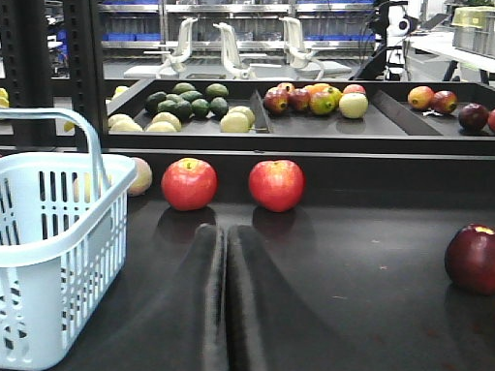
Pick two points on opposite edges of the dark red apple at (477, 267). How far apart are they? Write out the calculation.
Actual size: about 8.4 cm
Opposite edges: (471, 292), (487, 227)
Size in the image = sqrt((487 - 471)^2 + (292 - 227)^2) = 67 px
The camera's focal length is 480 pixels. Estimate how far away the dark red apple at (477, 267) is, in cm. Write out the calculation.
Depth = focal length * actual size / size in the image = 480 * 8.4 / 67 = 60.2 cm
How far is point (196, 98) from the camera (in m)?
1.604
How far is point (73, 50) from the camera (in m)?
0.941
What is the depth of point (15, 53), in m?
0.968
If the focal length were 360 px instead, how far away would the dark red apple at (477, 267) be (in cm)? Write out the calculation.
Depth = focal length * actual size / size in the image = 360 * 8.4 / 67 = 45.1 cm
